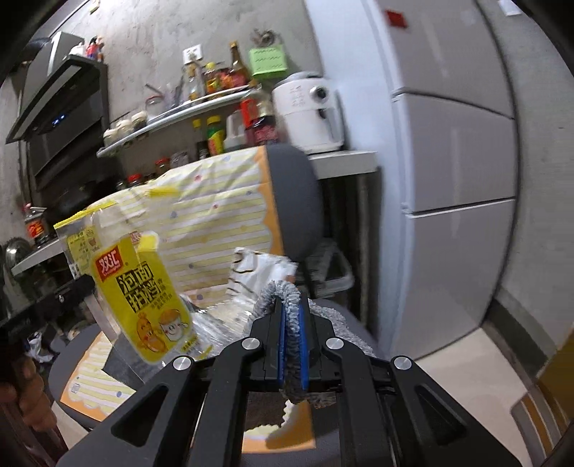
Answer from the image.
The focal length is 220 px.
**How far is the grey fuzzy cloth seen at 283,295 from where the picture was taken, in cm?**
11.6 cm, roughly.

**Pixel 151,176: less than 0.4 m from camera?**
nope

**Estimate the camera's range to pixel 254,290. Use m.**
Maybe 0.484 m.

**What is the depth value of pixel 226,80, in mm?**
Roughly 654 mm from the viewpoint.

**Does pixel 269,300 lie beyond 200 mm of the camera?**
nope

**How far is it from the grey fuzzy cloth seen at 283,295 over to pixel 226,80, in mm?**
It comes to 884 mm.

